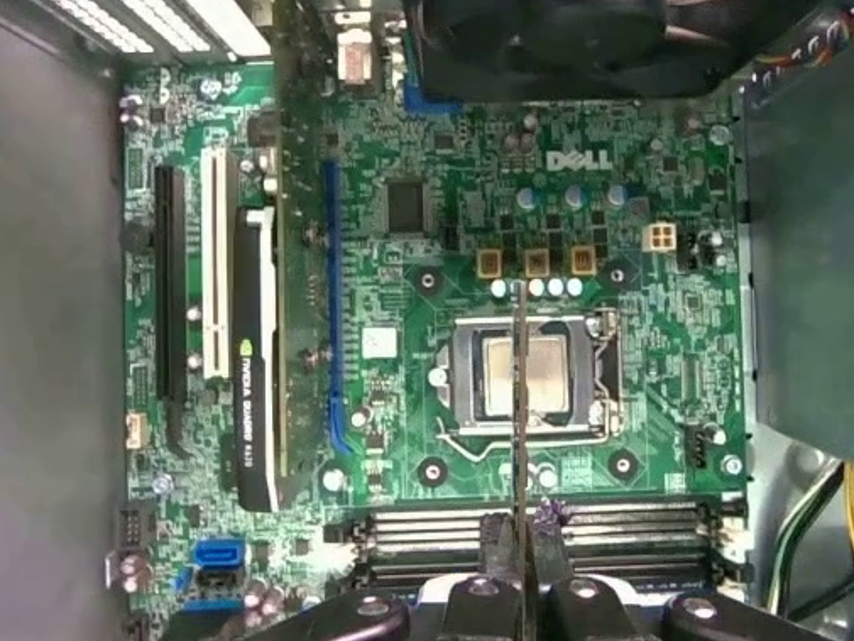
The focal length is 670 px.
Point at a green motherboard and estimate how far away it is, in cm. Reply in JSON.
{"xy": [320, 379], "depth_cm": 23.4}
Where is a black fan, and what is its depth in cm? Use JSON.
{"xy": [613, 7], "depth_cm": 15.5}
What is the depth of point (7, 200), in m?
0.203
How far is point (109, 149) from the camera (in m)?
0.260
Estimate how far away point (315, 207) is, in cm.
23.3
